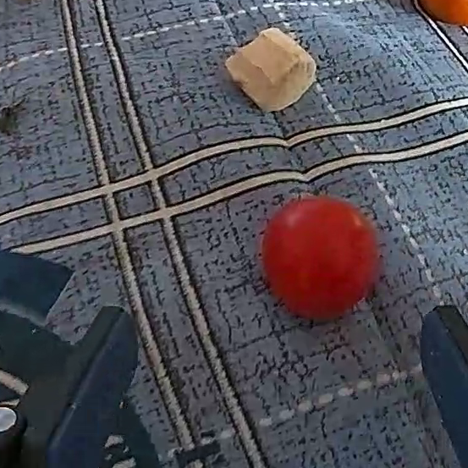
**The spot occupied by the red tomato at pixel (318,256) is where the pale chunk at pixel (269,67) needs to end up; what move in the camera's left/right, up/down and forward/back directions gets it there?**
0.013 m right; 0.058 m down; 0.042 m back

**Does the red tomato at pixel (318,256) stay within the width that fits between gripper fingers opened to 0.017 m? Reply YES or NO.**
NO

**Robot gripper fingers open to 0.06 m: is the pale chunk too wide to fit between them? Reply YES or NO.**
NO

